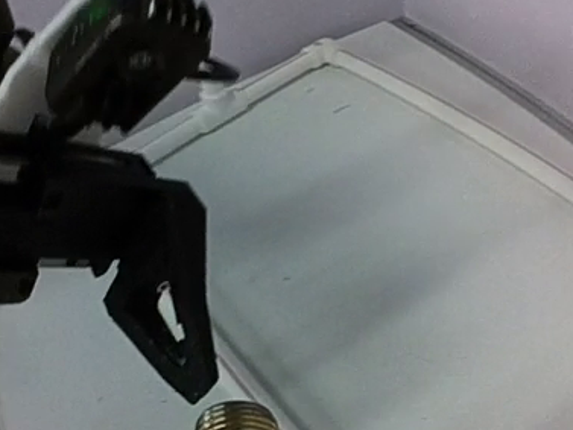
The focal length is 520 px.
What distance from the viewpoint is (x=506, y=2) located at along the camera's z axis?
61.2 centimetres

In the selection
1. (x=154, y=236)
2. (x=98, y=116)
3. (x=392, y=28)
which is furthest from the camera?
(x=392, y=28)

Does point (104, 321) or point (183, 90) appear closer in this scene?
point (104, 321)

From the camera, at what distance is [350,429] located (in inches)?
15.58

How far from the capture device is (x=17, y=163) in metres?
0.166

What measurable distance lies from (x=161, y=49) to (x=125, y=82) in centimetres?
1.7

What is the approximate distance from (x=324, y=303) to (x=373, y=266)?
0.061m

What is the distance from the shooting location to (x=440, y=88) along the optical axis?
675 millimetres

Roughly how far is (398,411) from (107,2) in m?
0.371

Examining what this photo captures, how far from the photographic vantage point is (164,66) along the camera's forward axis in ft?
0.516

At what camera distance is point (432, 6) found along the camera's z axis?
0.760 meters

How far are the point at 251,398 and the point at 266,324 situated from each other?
76 mm

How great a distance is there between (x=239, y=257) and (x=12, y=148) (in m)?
0.381

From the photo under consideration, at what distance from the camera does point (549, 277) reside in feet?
1.483

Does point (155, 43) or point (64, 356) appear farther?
point (64, 356)

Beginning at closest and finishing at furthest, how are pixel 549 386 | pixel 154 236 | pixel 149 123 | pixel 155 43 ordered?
1. pixel 155 43
2. pixel 154 236
3. pixel 549 386
4. pixel 149 123

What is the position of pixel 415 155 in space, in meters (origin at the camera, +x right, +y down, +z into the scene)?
(0.148, -0.070, 0.591)

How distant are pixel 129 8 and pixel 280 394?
0.364 m

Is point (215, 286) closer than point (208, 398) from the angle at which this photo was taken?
No

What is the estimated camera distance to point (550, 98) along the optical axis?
24.44 inches

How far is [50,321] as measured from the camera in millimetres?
530

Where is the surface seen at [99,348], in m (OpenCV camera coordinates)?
(-0.190, 0.133, 0.495)

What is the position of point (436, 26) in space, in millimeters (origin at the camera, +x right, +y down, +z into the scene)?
(237, -302, 776)
